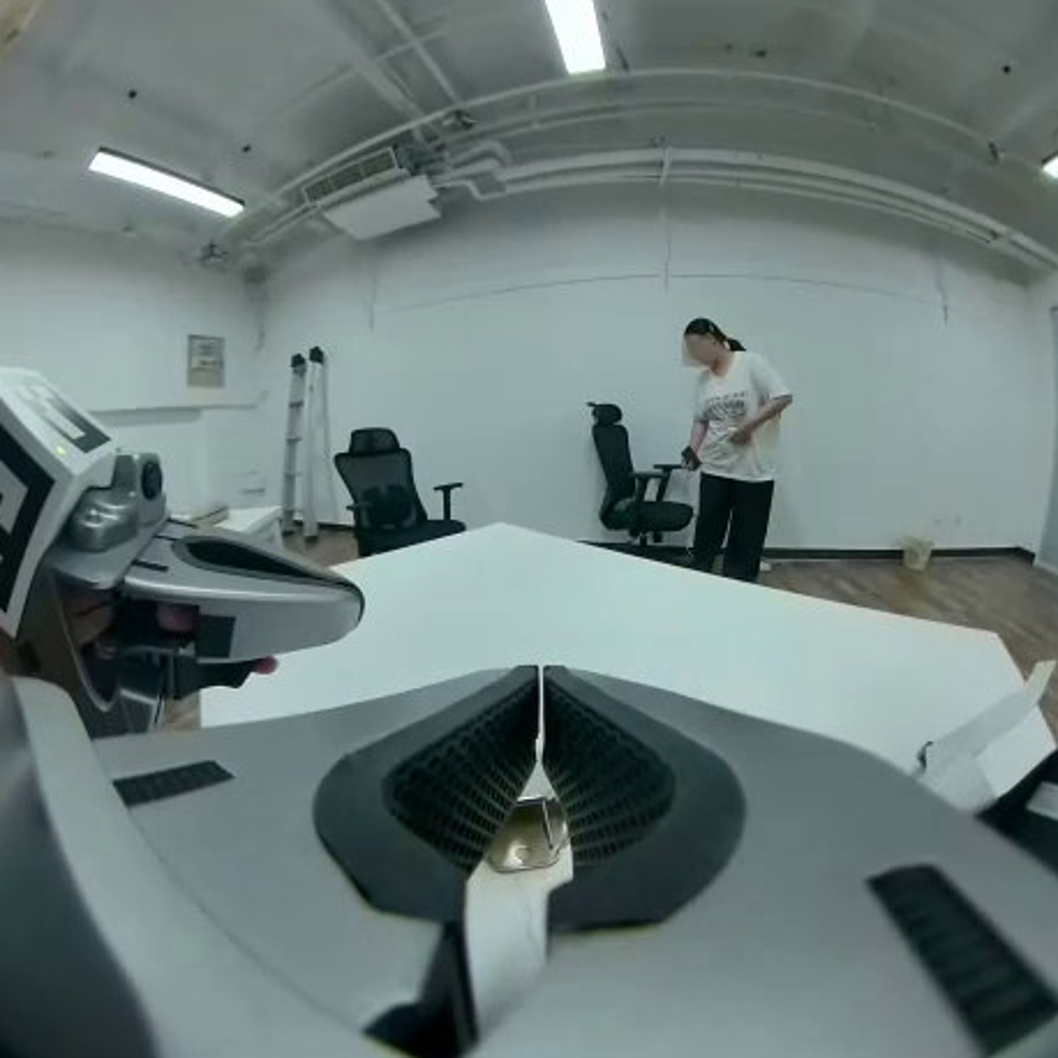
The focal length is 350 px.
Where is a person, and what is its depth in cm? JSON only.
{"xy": [733, 446], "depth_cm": 171.5}
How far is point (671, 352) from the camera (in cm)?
234.1
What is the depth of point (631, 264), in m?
2.282
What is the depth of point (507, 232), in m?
2.410
